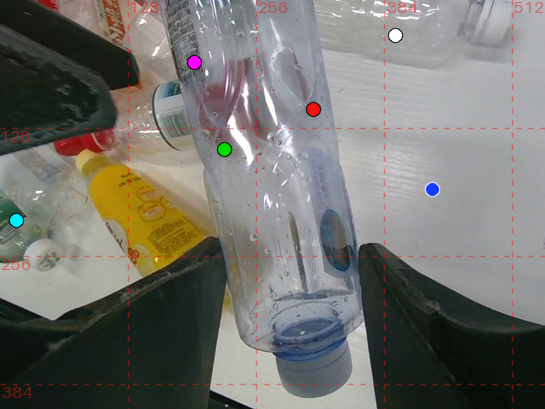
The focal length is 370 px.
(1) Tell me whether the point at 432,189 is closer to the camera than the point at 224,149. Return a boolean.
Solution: false
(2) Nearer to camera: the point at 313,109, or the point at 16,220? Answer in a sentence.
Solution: That's the point at 313,109.
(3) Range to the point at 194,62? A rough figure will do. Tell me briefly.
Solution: Somewhere near 12 cm.
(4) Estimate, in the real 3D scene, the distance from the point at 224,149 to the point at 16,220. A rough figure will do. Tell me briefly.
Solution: Around 37 cm.
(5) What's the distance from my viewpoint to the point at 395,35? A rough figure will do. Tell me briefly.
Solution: Close to 31 cm.
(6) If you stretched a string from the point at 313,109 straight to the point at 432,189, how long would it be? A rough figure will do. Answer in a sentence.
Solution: That's roughly 21 cm.
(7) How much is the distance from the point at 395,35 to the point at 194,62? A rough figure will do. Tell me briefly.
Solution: roughly 26 cm
